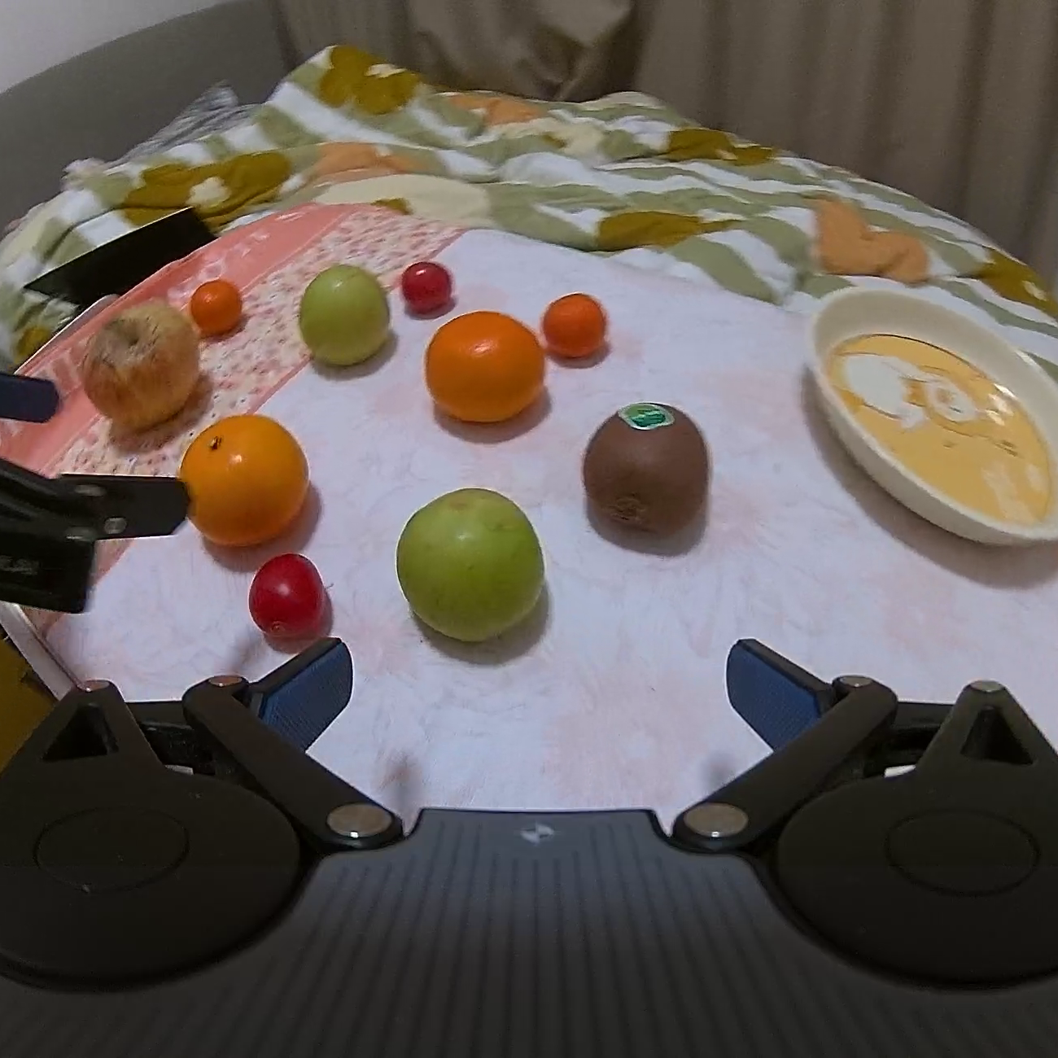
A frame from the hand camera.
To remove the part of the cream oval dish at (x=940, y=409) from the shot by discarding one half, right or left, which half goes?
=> right
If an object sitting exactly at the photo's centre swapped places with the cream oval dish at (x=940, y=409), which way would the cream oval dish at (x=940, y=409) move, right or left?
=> left
